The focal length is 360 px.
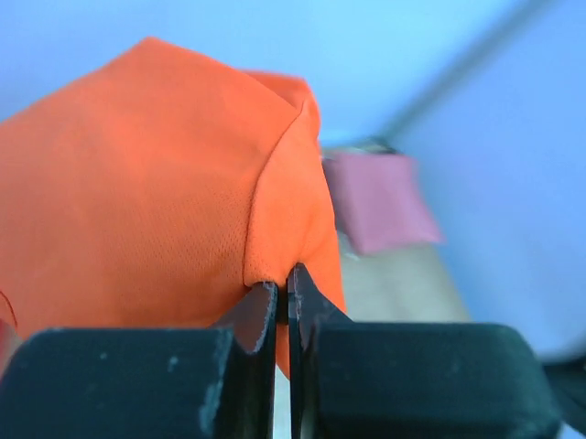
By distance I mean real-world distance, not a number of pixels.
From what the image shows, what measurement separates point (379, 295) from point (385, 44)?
476mm

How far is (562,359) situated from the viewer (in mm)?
423

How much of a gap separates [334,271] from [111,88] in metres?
0.14

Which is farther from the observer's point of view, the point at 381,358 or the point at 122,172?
the point at 122,172

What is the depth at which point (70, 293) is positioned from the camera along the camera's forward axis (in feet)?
0.43

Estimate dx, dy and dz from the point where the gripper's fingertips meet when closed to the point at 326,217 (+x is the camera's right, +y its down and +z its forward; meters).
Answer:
(0.018, -0.020, 0.016)

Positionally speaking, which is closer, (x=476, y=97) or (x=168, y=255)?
(x=168, y=255)

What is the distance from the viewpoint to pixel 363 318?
69.0cm

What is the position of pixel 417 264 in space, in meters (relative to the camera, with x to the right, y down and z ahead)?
(0.282, 0.099, 0.823)

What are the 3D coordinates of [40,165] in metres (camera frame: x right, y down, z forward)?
(-0.106, -0.024, 0.149)

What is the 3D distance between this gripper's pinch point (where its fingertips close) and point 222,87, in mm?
93

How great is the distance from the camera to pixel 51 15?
1.223ft

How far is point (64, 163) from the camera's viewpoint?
0.489 feet

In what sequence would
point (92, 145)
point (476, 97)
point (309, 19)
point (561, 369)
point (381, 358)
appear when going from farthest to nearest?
point (476, 97) > point (309, 19) > point (561, 369) > point (92, 145) > point (381, 358)

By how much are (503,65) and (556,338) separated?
569 mm

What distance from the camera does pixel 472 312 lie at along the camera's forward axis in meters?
0.86

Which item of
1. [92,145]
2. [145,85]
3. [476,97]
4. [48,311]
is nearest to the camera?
[48,311]

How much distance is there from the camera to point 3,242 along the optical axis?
5.49 inches

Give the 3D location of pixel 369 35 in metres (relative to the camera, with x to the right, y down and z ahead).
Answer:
(0.125, -0.309, 0.591)

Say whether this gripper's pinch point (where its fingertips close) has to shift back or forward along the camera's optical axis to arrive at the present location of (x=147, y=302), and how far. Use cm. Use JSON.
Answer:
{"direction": "back", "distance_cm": 1.9}

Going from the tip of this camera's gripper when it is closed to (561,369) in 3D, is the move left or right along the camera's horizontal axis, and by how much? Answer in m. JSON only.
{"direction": "right", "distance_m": 0.314}

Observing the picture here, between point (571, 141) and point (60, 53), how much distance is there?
32.04 inches

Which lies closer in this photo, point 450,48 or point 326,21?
point 326,21

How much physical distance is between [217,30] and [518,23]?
581mm

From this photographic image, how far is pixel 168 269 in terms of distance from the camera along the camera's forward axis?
0.13m

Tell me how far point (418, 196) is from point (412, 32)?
1.138 ft

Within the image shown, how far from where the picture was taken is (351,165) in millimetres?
744
